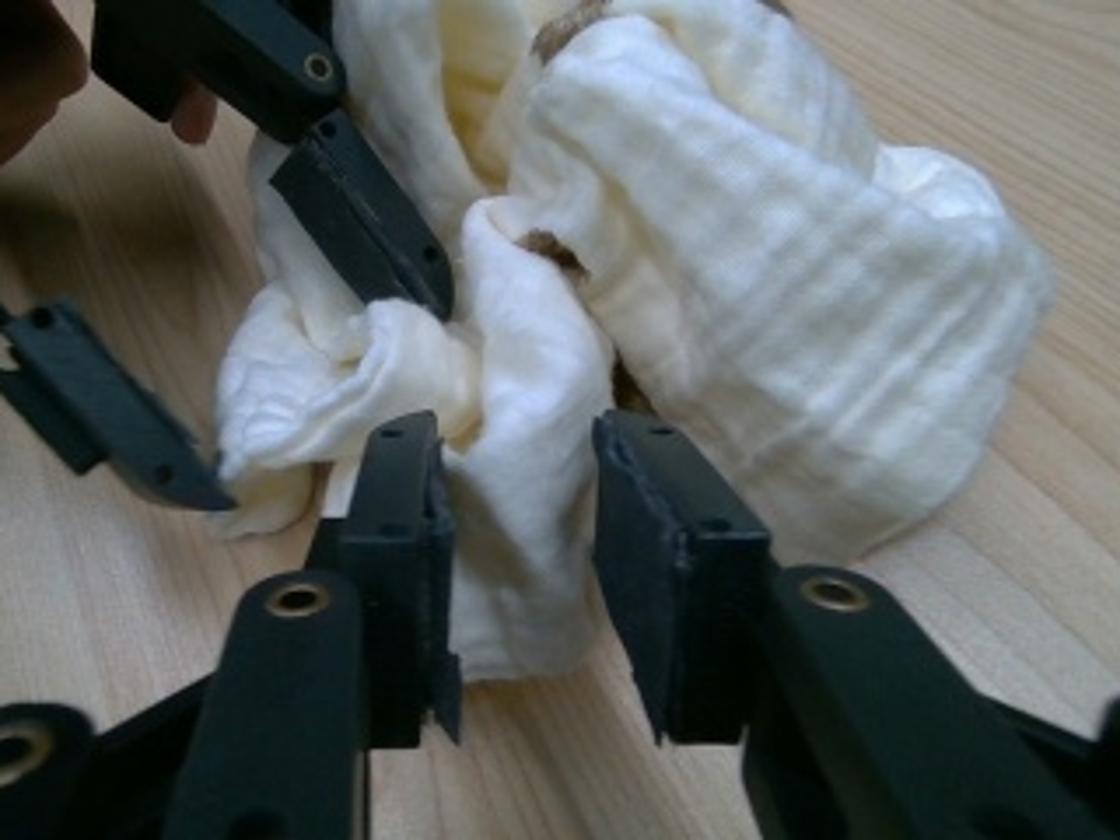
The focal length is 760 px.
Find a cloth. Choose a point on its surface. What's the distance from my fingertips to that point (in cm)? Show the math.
Where the fingertips would meet: pixel (514, 464), depth ≈ 11.2 cm
Cloth: pixel (684, 218), depth ≈ 10.9 cm
Ahead = object depth - fingertip depth = 10.9 - 11.2 = -0.3 cm
Right of the fingertips ≈ 2.4 cm
Down from the fingertips ≈ -3.5 cm
Total distance = √(ahead² + right² + down²) = √((-0.3)² + 2.4² + (-3.5)²) = 4.3 cm
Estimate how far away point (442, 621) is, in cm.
7.3
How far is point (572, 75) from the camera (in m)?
0.108
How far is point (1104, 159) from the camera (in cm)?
16.3
